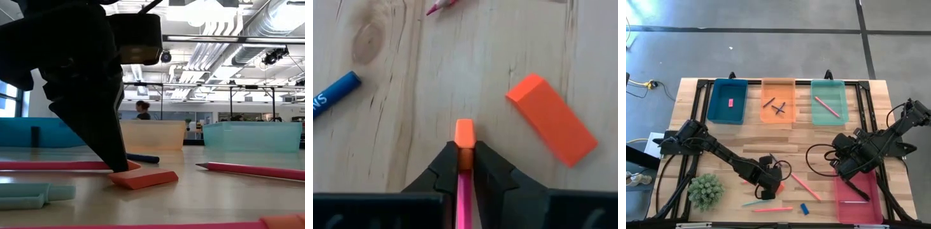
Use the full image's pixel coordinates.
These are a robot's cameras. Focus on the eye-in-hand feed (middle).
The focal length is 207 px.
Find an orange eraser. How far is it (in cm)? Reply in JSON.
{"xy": [552, 128], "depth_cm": 9.3}
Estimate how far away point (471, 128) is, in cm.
9.2
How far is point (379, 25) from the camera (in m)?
0.099
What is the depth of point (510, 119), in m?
0.093
